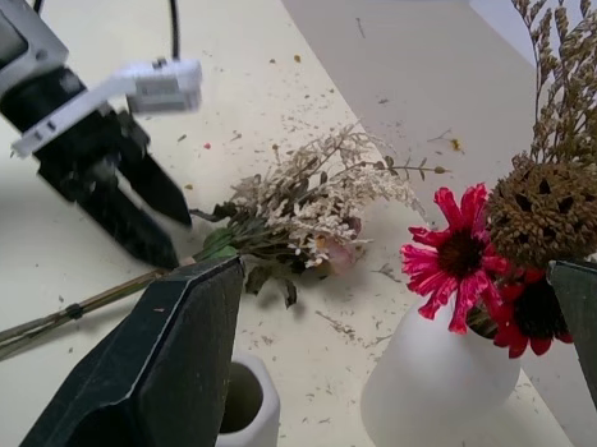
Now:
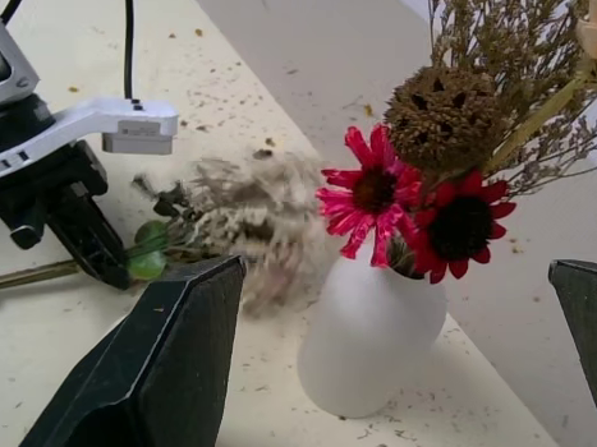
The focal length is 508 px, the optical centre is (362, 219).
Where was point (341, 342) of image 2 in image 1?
[408, 389]
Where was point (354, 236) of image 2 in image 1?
[435, 299]
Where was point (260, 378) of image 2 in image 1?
[323, 410]
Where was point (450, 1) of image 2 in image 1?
[560, 77]
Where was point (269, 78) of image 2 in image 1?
[359, 107]
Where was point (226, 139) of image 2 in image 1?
hidden
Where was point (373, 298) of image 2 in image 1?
[445, 350]
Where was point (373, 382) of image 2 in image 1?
[436, 433]
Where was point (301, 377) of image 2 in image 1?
[362, 414]
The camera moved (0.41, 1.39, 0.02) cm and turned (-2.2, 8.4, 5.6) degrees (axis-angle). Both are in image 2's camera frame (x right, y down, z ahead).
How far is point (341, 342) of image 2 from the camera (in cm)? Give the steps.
Match in image 1: (408, 389)
Lens distortion: small
With the camera's turn undone = (408, 389) rotated by (2.2, -8.4, -5.6) degrees = (349, 365)
Parallax in y = 365 - 342 = 23 px
Pixels from centre = 365 - 219 = 146 px
Depth = (focal length * move down - pixels from centre * move ahead) / parallax = (508 * 1.39 - 146 * 0.02) / 23 = (706.12 - 2.92) / 23 = 703.2 / 23 = 30.6 cm
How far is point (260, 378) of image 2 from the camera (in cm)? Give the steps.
Match in image 1: (323, 410)
Lens distortion: small
With the camera's turn undone = (323, 410) rotated by (2.2, -8.4, -5.6) degrees = (266, 398)
Parallax in y = 398 - 378 = 20 px
Pixels from centre = 398 - 219 = 179 px
Depth = (focal length * move down - pixels from centre * move ahead) / parallax = (508 * 1.39 - 179 * 0.02) / 20 = (706.12 - 3.58) / 20 = 702.54 / 20 = 35.1 cm
